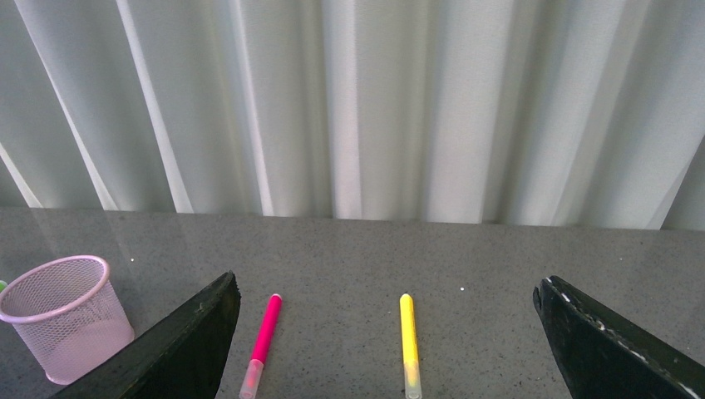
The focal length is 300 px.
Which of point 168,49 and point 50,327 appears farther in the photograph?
point 168,49

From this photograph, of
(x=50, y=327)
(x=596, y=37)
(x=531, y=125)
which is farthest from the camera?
(x=531, y=125)

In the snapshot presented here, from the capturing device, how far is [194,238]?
0.523m

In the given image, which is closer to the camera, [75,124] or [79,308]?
[79,308]

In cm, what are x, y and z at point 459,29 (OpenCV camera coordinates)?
(15.7, -25.8, 42.8)

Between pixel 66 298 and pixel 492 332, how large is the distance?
48.3cm

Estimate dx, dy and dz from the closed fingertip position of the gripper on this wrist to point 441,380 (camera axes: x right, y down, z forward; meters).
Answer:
(0.086, 0.159, 0.204)

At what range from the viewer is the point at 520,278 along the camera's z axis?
1.417 feet

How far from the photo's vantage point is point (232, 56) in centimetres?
48.2

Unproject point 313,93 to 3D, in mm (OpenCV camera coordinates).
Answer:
(-66, -192, 506)

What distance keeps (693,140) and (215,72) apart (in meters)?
0.784

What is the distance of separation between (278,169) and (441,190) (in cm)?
30.4

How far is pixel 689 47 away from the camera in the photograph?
0.419 m

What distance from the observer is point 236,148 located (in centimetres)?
56.4

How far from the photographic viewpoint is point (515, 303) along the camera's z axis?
0.389 meters

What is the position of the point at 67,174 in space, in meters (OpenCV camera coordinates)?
(-0.591, -0.064, 0.602)

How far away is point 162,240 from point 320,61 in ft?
1.349

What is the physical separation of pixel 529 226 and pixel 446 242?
0.568 ft

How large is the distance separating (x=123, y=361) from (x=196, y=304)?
0.021 metres

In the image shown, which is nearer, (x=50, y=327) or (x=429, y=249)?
(x=50, y=327)

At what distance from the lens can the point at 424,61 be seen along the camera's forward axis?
46.4cm

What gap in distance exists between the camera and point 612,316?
7.0cm

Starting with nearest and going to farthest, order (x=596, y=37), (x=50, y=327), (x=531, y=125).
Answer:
(x=50, y=327) → (x=596, y=37) → (x=531, y=125)

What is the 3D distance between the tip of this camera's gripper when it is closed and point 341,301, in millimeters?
317

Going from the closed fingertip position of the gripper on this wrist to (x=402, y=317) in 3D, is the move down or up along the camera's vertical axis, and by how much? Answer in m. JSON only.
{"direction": "down", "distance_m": 0.114}

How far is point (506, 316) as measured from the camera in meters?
0.372

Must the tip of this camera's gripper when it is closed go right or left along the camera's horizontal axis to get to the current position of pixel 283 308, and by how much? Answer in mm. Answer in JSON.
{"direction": "left", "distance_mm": 97}
